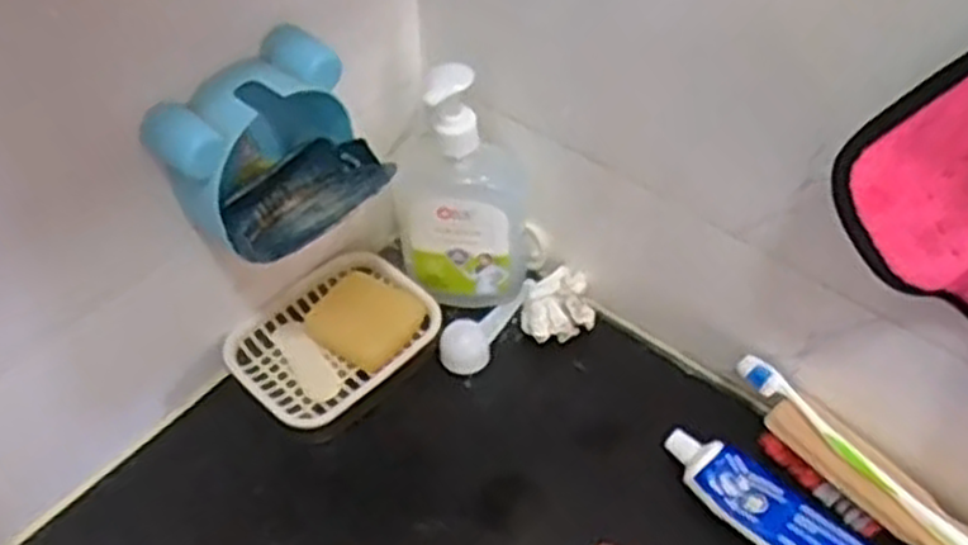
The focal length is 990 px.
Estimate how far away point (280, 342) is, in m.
0.681
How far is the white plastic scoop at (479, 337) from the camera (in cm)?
71.1
